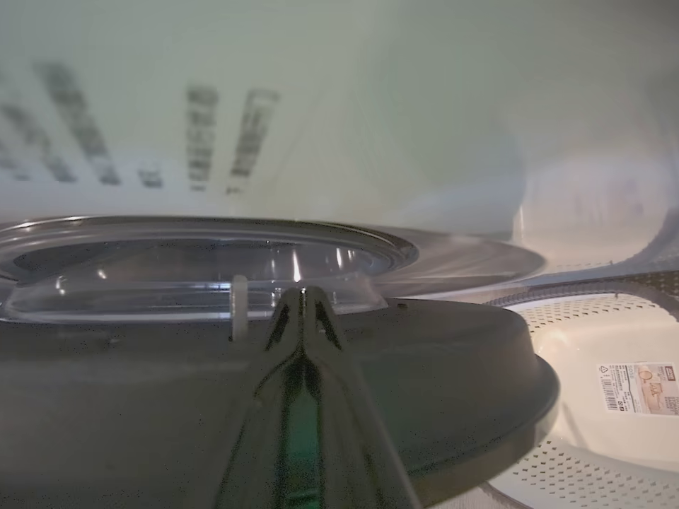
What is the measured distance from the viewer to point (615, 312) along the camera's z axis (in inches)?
17.56

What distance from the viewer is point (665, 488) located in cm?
36.6

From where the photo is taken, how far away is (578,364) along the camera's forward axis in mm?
487

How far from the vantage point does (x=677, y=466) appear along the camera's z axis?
1.236 feet

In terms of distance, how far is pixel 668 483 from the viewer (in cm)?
37.0

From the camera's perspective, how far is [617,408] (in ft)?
1.433

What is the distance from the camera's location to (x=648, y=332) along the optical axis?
0.416m

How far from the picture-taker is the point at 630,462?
0.418 m
